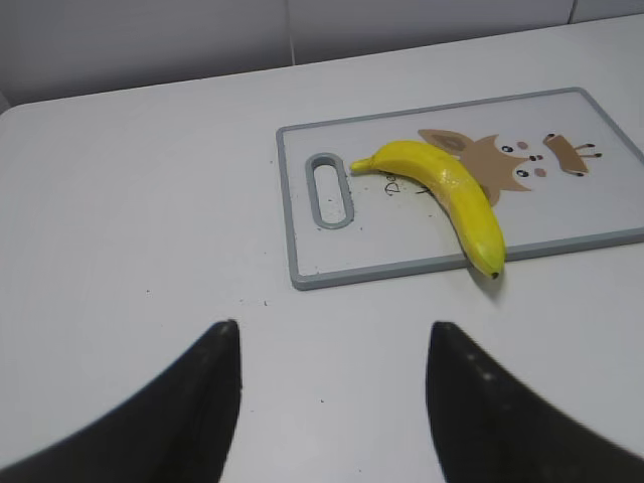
Robot self-check: advance 50 cm in gripper direction; still short of the banana near (421, 161)?
No
L/R offset to the cutting board near (557, 170) from the tips in centimeters?
right: 22.7
Operator check: the banana near (421, 161) left or right of TCP?
right
How far should I advance the hand so its fingertips are level with the cutting board near (557, 170) in centimeters? Leave out the unit.
38.4
